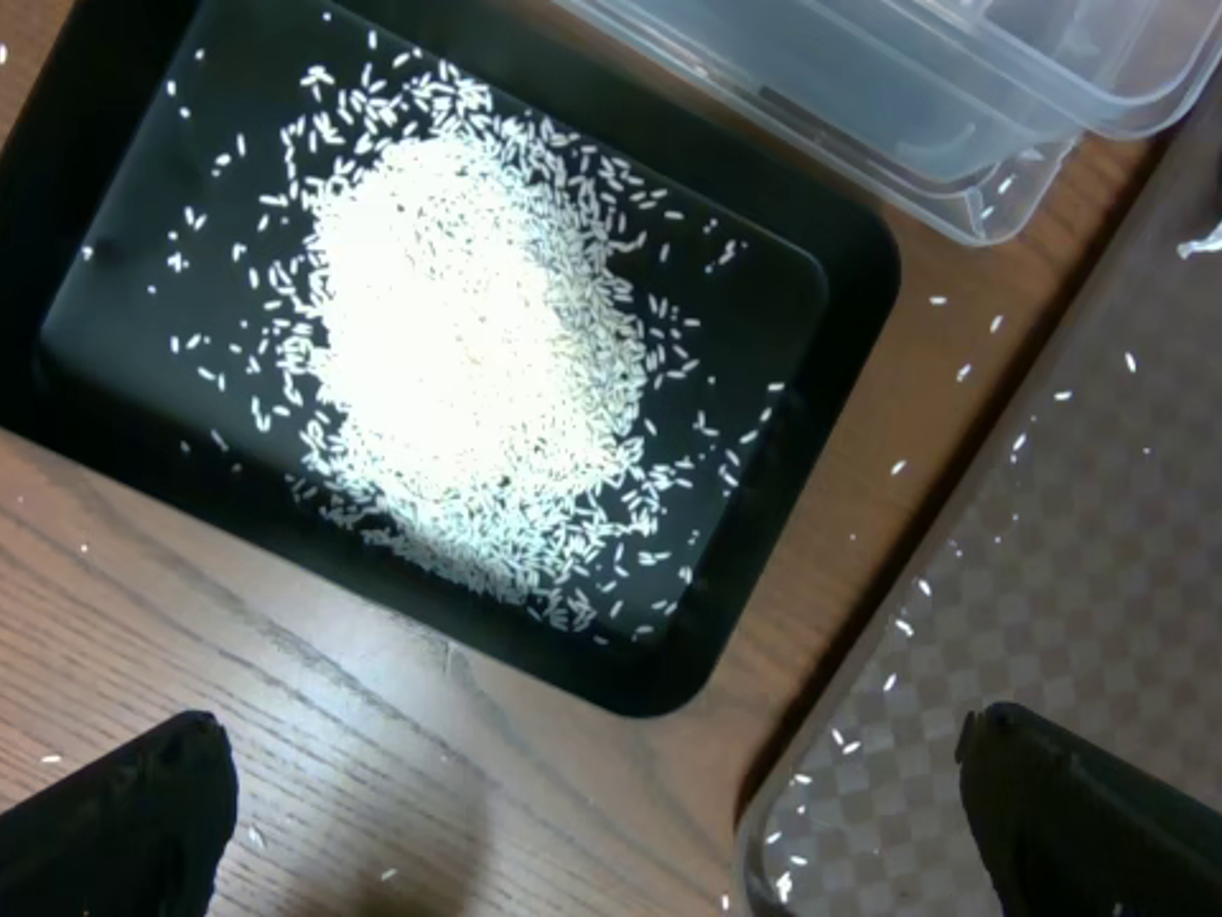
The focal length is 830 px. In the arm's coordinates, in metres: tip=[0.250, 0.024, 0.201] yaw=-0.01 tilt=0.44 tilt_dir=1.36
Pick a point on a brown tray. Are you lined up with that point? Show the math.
Brown tray: pixel (1090, 602)
Spot straight below the gripper: (534, 540)
Error right in the picture ≈ 0.216 m
Error up in the picture ≈ -0.025 m
Picture right, in the arm's axes = (cos(yaw), sin(yaw)) = (cos(-0.01), sin(-0.01)) = (1.000, -0.010)
Picture up, in the arm's axes = (-sin(yaw), cos(yaw)) = (0.010, 1.000)
Move = error right × picture right + error up × picture up = 0.216 × (1.000, -0.010) + (-0.025) × (0.010, 1.000) = (0.216, -0.027) m
Target = tip + move = (0.250, 0.024) + (0.216, -0.027) = (0.466, -0.003) m
Distance to move = √(0.216² + (-0.027)²) = 0.218 m
Lined up (within 0.02 m)? 0.218 ≥ 0.02, so no
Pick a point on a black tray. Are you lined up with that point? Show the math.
Black tray: pixel (52, 360)
Spot straight below the gripper: (534, 540)
Error right in the picture ≈ -0.170 m
Error up in the picture ≈ 0.062 m
Picture right, in the arm's axes = (cos(yaw), sin(yaw)) = (cos(-0.01), sin(-0.01)) = (1.000, -0.010)
Picture up, in the arm's axes = (-sin(yaw), cos(yaw)) = (0.010, 1.000)
Move = error right × picture right + error up × picture up = -0.170 × (1.000, -0.010) + 0.062 × (0.010, 1.000) = (-0.169, 0.064) m
Target = tip + move = (0.250, 0.024) + (-0.169, 0.064) = (0.081, 0.088) m
Distance to move = √((-0.169)² + 0.064²) = 0.181 m
Lined up (within 0.02 m)? 0.181 ≥ 0.02, so no
